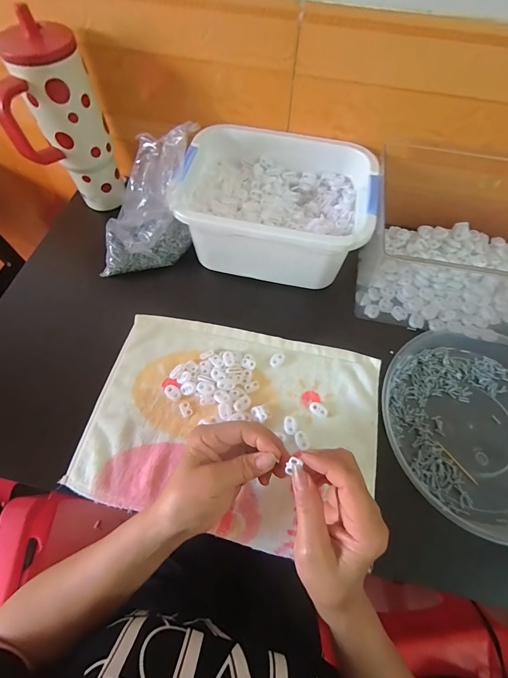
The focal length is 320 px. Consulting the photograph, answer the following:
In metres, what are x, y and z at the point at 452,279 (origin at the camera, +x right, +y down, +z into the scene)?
(0.291, -0.088, 0.465)

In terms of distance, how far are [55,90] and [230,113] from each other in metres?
0.219

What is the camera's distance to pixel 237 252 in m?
0.427

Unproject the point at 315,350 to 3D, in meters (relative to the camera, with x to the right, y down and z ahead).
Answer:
(0.084, 0.015, 0.428)

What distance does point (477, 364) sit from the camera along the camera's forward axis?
0.420 metres

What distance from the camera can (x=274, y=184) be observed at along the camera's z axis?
1.505 ft

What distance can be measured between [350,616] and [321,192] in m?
0.497

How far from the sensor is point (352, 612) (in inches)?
9.91

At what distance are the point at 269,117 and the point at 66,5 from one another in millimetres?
270

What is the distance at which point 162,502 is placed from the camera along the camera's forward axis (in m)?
0.277

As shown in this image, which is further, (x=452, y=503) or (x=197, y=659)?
(x=452, y=503)

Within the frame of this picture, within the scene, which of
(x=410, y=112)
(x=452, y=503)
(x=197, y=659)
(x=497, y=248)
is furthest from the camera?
(x=497, y=248)

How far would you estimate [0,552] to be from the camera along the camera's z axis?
1.783 ft

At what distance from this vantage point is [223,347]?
42.5 centimetres

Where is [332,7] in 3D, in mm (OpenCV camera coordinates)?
(83, -348, 334)

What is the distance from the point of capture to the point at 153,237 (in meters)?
0.425

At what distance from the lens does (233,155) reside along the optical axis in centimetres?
46.5

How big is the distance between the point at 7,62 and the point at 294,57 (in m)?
0.328

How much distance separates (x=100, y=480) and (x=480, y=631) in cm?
66.6

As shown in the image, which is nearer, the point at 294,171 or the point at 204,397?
the point at 204,397

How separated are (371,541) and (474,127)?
491 millimetres

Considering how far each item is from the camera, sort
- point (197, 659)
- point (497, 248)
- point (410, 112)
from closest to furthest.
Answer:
point (197, 659), point (410, 112), point (497, 248)

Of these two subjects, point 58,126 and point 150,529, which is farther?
point 58,126
